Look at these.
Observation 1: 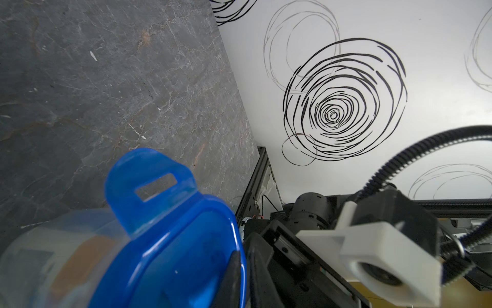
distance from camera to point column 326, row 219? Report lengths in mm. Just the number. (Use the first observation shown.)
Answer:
204
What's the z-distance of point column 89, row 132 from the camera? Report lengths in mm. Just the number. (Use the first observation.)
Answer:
167
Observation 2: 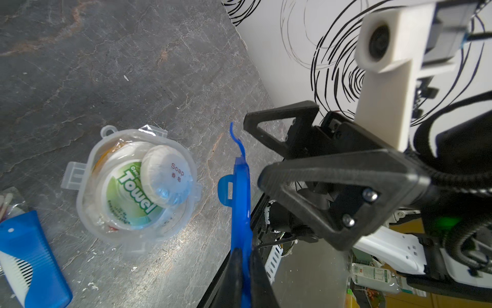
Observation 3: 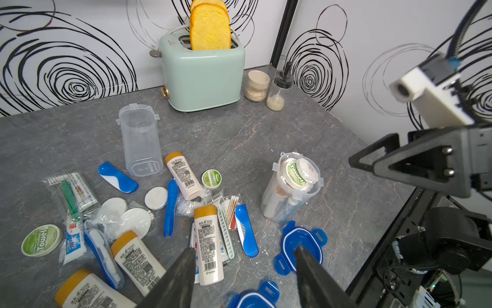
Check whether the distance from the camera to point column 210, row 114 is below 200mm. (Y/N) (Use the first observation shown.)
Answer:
N
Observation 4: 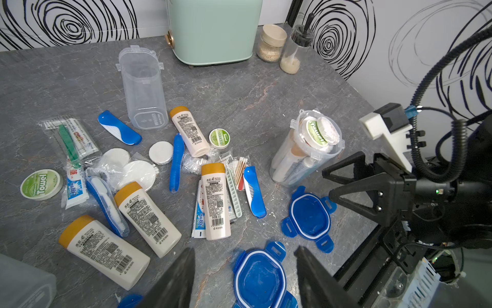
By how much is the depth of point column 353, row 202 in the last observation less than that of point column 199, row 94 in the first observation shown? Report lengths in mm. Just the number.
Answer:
72
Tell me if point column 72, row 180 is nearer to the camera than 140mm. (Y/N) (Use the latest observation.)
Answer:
N
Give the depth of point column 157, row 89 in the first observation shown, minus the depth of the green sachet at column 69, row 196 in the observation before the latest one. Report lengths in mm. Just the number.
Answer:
-65
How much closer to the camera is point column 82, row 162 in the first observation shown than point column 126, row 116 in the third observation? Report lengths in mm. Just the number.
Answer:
227
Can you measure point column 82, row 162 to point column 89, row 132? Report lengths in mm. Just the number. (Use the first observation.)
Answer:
28
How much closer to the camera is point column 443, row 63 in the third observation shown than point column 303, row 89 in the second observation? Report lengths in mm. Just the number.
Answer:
319
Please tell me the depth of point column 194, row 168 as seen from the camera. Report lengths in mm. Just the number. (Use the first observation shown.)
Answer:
291
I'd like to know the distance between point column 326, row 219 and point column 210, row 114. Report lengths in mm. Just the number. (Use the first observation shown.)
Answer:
272
